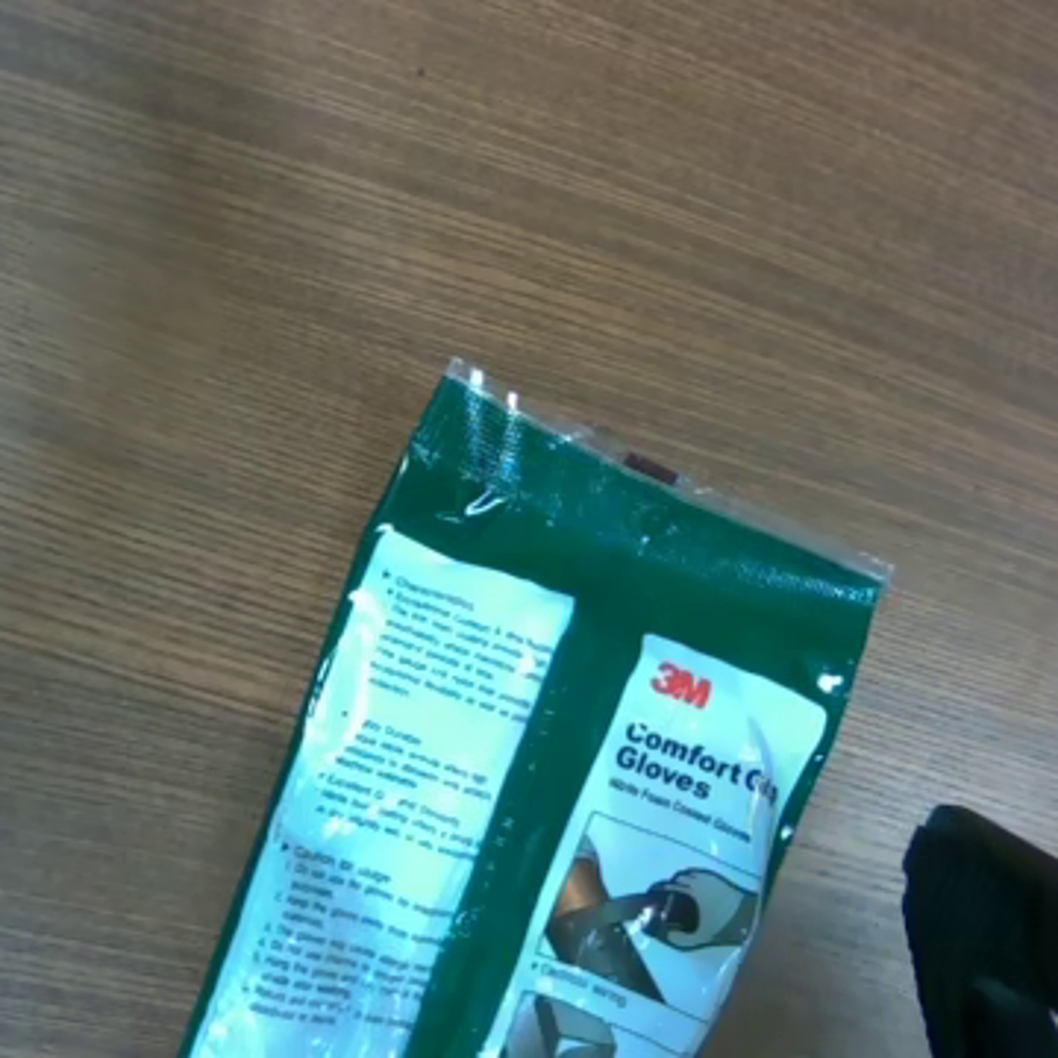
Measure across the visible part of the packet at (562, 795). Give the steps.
Physical size ≈ 12.9 cm
Edges: (308, 703), (774, 873)
Apparent size = sqrt((774 - 308)^2 + (873 - 703)^2) = 496 px
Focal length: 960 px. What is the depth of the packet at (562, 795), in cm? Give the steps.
Distance = focal length * physical size / apparent size = 960 * 12.9 / 496 = 25.0 cm
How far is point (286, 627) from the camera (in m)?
0.24
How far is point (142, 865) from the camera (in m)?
0.23
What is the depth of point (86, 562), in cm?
22.9
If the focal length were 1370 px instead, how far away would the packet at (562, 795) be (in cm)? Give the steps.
Distance = focal length * physical size / apparent size = 1370 * 12.9 / 496 = 35.6 cm
